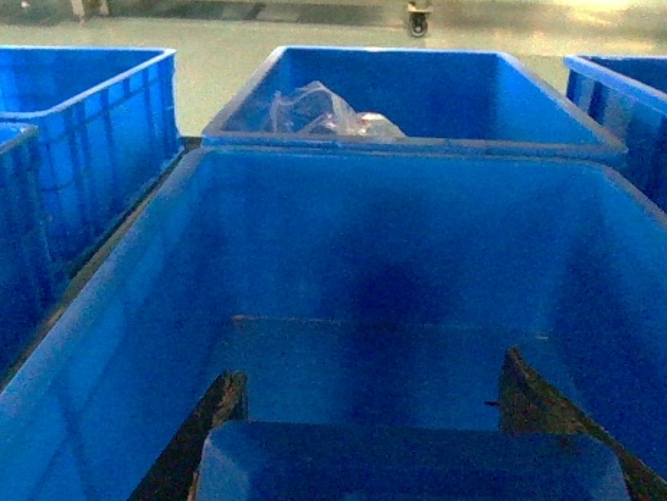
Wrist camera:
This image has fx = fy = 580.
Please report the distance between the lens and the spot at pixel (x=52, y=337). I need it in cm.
23.1 centimeters, roughly.
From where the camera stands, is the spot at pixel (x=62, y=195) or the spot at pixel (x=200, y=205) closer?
The spot at pixel (x=200, y=205).
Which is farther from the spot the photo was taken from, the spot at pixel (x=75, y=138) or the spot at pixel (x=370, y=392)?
The farther one is the spot at pixel (x=75, y=138).
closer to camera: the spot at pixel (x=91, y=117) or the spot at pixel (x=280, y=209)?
The spot at pixel (x=280, y=209), by the look of it.
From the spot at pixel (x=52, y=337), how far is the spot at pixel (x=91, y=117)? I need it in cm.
It comes to 45.8 centimeters.
